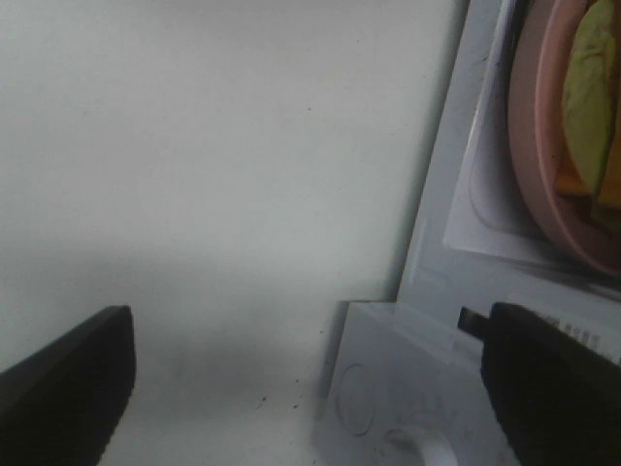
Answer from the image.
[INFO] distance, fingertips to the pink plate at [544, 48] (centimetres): 19.3
